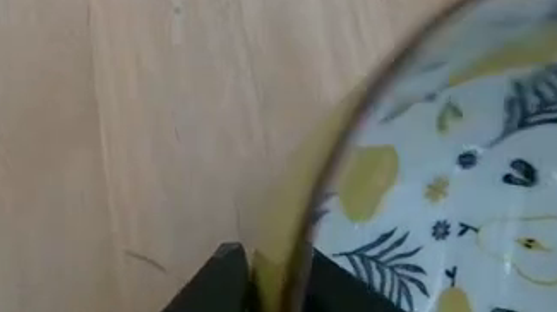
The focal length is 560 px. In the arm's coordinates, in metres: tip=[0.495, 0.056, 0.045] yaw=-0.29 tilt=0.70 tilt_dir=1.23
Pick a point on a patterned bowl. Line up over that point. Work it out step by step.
Patterned bowl: at (535, 210)
Spot straight below the gripper: (236, 287)
Error right in the image ≈ 0.071 m
Error up in the image ≈ 0.016 m
Image right, in the arm's axes = (cos(yaw), sin(yaw)) = (cos(-0.29), sin(-0.29)) = (0.958, -0.286)
Image up, in the arm's axes = (-sin(yaw), cos(yaw)) = (0.286, 0.958)
Move = error right × image right + error up × image up = 0.071 × (0.958, -0.286) + 0.016 × (0.286, 0.958) = (0.073, -0.005) m
New position = tip + move = (0.495, 0.056) + (0.073, -0.005) = (0.568, 0.051) m
Distance to move = √(0.073² + (-0.005)²) = 0.073 m
Lined up to begin with (within 0.02 m)? 0.073 ≥ 0.02, so no
